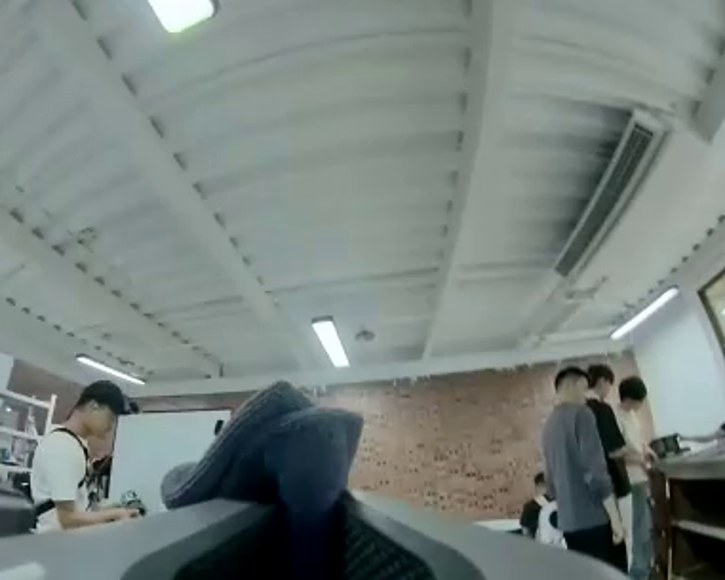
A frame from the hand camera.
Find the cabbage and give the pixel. This image doesn't seem to have a cabbage in it.
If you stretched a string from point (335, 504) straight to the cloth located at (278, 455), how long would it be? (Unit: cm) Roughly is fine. Roughly 3 centimeters in a straight line.
